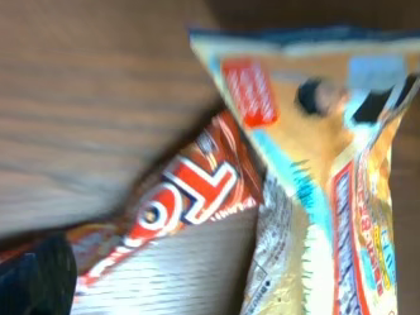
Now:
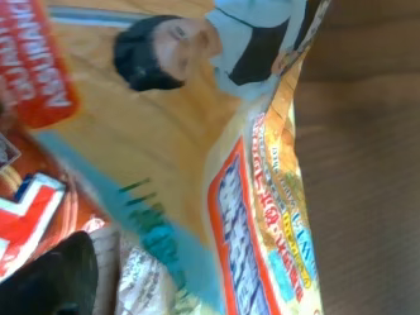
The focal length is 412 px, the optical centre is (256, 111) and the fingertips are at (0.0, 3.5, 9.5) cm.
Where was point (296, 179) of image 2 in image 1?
[387, 205]
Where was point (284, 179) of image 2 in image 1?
[377, 201]
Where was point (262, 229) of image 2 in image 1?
[358, 230]
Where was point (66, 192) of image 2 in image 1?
[238, 177]
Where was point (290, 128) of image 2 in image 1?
[387, 166]
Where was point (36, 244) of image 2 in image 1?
[217, 206]
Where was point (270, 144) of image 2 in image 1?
[370, 173]
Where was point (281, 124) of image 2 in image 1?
[380, 161]
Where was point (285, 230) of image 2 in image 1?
[374, 239]
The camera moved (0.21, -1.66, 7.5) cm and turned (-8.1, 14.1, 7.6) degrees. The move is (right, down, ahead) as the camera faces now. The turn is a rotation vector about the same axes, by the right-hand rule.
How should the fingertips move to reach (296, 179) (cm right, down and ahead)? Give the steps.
In image 1: (387, 205)
Lens distortion: small
With the camera's turn undone = (387, 205) rotated by (8.1, -14.1, -7.6) degrees = (287, 132)
Disparity in y = 132 − 179 = -47 px
Pixels from centre = 132 − 111 = 21 px
Depth = (focal length × move down − pixels from centre × move ahead) / disparity = (412 × (-1.66) − 21 × 7.5) / (-47) = (-683.92 − 157.5) / (-47) = -841.42 / (-47) = 17.9 cm
Right of the camera = (x − centre x) × depth / focal length = (296 − 256) × 17.9 / 412 = 1.7 cm
Down from the camera = (y − centre y) × depth / focal length = (179 − 111) × 17.9 / 412 = 3.0 cm
Offset = (right, down, depth) − fingertips = (1.7, 3.0, 17.9) − (0.0, 3.5, 9.5) = (1.7, -0.5, 8.4) cm
Between the fingers? no
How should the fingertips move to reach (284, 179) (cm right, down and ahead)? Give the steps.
In image 1: (377, 201)
Lens distortion: small
With the camera's turn undone = (377, 201) rotated by (8.1, -14.1, -7.6) degrees = (278, 130)
Disparity in y = 130 − 179 = -49 px
Pixels from centre = 130 − 111 = 19 px
Depth = (focal length × move down − pixels from centre × move ahead) / disparity = (412 × (-1.66) − 19 × 7.5) / (-49) = (-683.92 − 142.5) / (-49) = -826.42 / (-49) = 16.9 cm
Right of the camera = (x − centre x) × depth / focal length = (284 − 256) × 16.9 / 412 = 1.1 cm
Down from the camera = (y − centre y) × depth / focal length = (179 − 111) × 16.9 / 412 = 2.8 cm
Offset = (right, down, depth) − fingertips = (1.1, 2.8, 16.9) − (0.0, 3.5, 9.5) = (1.1, -0.7, 7.4) cm
Between the fingers? no
